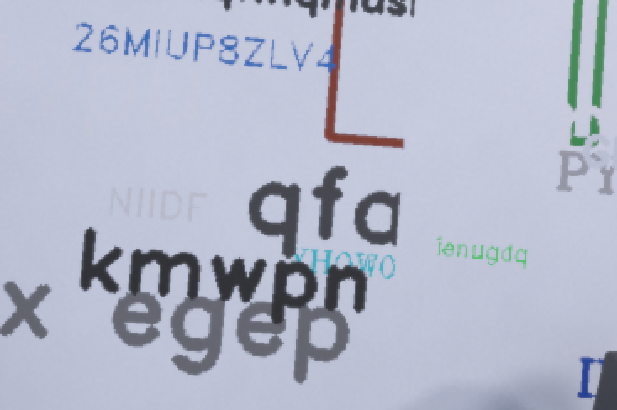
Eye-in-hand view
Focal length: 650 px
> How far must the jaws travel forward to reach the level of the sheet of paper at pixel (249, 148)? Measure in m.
Estimated 0.020 m.
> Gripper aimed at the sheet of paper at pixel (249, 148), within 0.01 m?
nope
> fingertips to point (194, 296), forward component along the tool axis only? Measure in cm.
1.1 cm from the fingertips.
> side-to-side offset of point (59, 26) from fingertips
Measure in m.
Something like 0.032 m left.
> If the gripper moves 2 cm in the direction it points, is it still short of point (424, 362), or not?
nope
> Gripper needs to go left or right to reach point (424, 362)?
right
